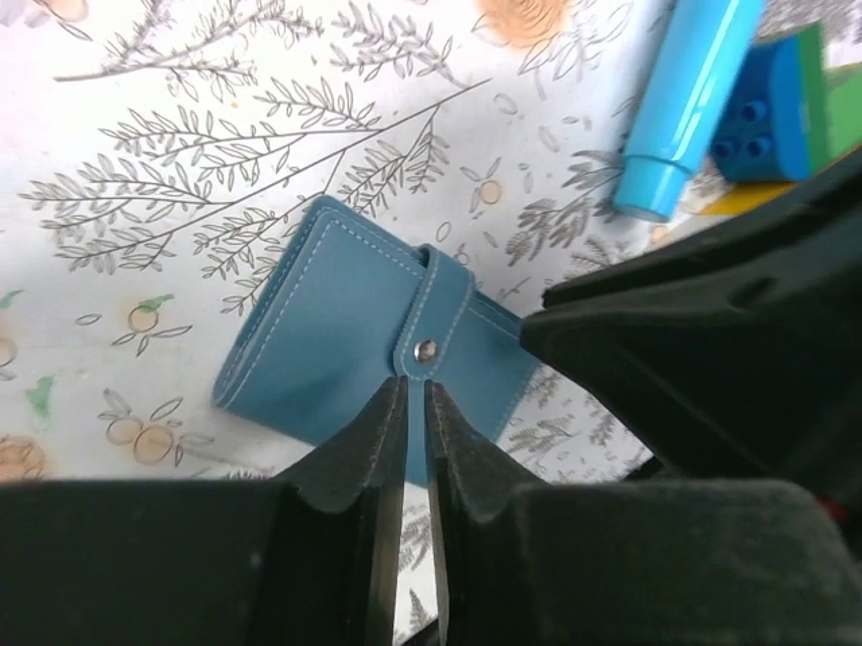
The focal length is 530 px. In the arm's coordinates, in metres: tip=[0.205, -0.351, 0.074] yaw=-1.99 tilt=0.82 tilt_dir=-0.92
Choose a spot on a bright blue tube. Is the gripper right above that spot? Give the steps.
Bright blue tube: at (710, 32)
Where the gripper would land: (367, 363)
Gap right in the picture ≈ 0.139 m
Gap up in the picture ≈ 0.123 m
Picture right, in the arm's axes = (cos(yaw), sin(yaw)) = (cos(-1.99), sin(-1.99)) = (-0.407, -0.913)
Picture up, in the arm's axes = (-sin(yaw), cos(yaw)) = (0.913, -0.407)
Move = gap right · picture right + gap up · picture up = 0.139 · (-0.407, -0.913) + 0.123 · (0.913, -0.407) = (0.056, -0.177) m
New position = tip + move = (0.205, -0.351) + (0.056, -0.177) = (0.261, -0.528) m
Length of the move = √(0.056² + (-0.177)²) = 0.186 m
Lined up (within 0.02 m)? 0.186 ≥ 0.02, so no
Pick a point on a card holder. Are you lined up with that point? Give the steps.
Card holder: at (360, 308)
Where the gripper would land: (367, 363)
Gap right in the picture ≈ -0.003 m
Gap up in the picture ≈ 0.019 m
Picture right, in the arm's axes = (cos(yaw), sin(yaw)) = (cos(-1.99), sin(-1.99)) = (-0.407, -0.913)
Picture up, in the arm's axes = (-sin(yaw), cos(yaw)) = (0.913, -0.407)
Move = gap right · picture right + gap up · picture up = -0.003 · (-0.407, -0.913) + 0.019 · (0.913, -0.407) = (0.019, -0.005) m
New position = tip + move = (0.205, -0.351) + (0.019, -0.005) = (0.224, -0.356) m
Length of the move = √(0.019² + (-0.005)²) = 0.01965 m
Lined up (within 0.02 m)? 0.01965 < 0.02, so yes
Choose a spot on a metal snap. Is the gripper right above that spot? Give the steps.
Metal snap: at (426, 349)
Where the gripper would land: (367, 363)
Gap right in the picture ≈ 0.020 m
Gap up in the picture ≈ 0.004 m
Picture right, in the arm's axes = (cos(yaw), sin(yaw)) = (cos(-1.99), sin(-1.99)) = (-0.407, -0.913)
Picture up, in the arm's axes = (-sin(yaw), cos(yaw)) = (0.913, -0.407)
Move = gap right · picture right + gap up · picture up = 0.020 · (-0.407, -0.913) + 0.004 · (0.913, -0.407) = (-0.004, -0.020) m
New position = tip + move = (0.205, -0.351) + (-0.004, -0.020) = (0.201, -0.371) m
Length of the move = √((-0.004)² + (-0.020)²) = 0.02040 m
Lined up (within 0.02 m)? 0.02040 ≥ 0.02, so no
